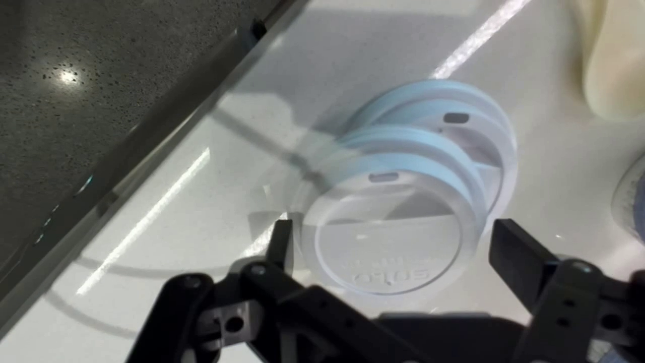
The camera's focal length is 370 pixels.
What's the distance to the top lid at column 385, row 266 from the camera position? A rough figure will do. Close to 6 inches.
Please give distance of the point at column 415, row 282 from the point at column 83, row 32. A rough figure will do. Estimated: 40 inches.
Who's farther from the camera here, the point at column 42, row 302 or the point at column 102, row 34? The point at column 102, row 34, by depth.
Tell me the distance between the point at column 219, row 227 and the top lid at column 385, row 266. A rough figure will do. Estimated: 3 inches.
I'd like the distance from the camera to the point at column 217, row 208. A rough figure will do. 7 inches or so.
